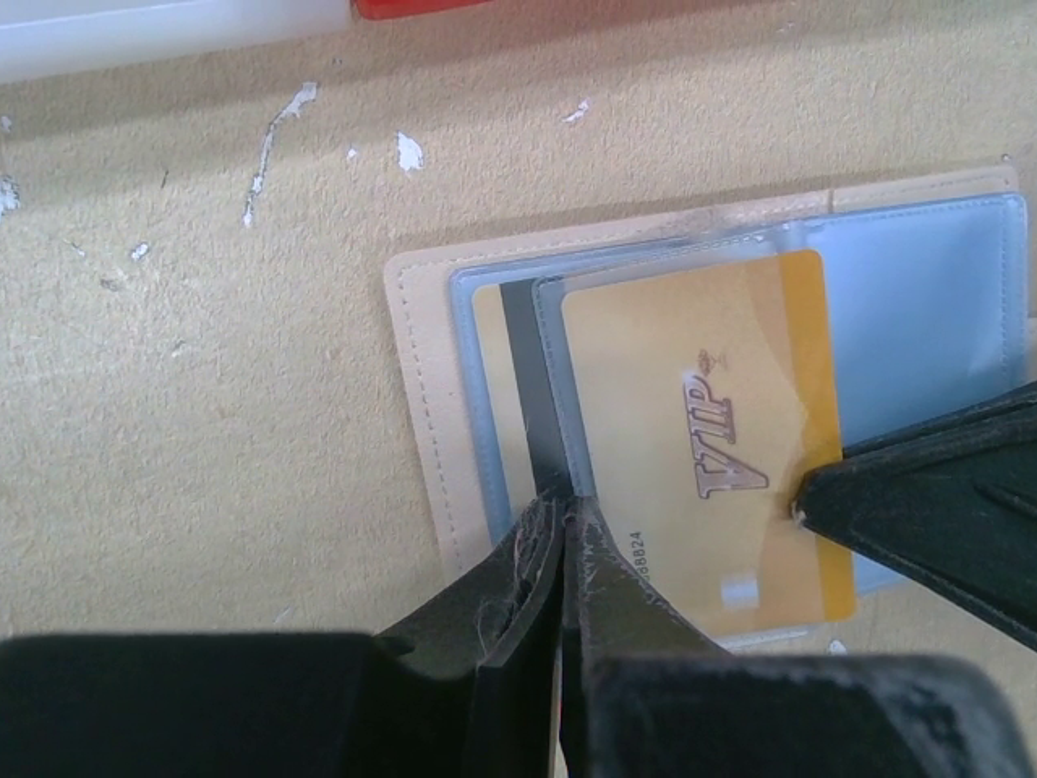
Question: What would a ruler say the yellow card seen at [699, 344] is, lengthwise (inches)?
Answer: 3.4 in

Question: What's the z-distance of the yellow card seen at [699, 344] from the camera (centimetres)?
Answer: 14.8 cm

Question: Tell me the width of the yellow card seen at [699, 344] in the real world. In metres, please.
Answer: 0.054 m

